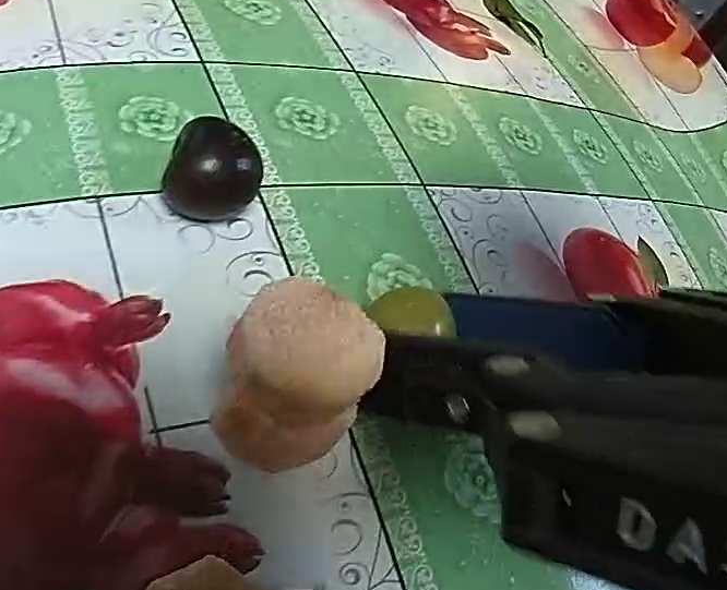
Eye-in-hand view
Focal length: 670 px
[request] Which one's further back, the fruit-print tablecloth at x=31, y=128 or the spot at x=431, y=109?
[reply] the spot at x=431, y=109
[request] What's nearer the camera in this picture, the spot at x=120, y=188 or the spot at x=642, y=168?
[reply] The spot at x=120, y=188 is nearer the lens.
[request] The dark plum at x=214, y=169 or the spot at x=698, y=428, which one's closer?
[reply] The spot at x=698, y=428 is in front.
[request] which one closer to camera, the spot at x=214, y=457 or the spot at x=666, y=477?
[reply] The spot at x=666, y=477 is nearer.
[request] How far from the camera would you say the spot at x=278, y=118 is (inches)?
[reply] Estimated at 8.5 inches.
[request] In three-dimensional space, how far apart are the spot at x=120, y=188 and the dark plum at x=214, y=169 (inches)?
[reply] Around 1.1 inches.
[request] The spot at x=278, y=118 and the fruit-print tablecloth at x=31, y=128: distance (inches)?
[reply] Straight line: 3.1 inches.
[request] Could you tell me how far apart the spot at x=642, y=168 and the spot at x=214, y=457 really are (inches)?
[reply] roughly 10.7 inches
